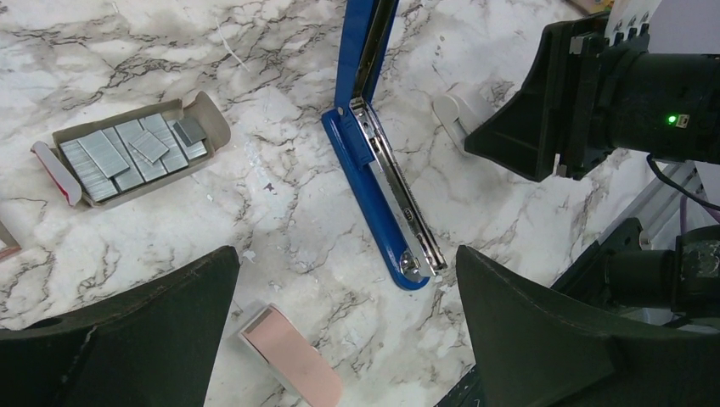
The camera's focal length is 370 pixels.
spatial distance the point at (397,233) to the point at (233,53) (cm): 17
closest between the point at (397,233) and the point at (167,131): point at (167,131)
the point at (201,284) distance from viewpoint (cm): 11
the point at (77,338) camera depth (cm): 6
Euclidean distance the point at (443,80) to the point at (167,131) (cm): 24
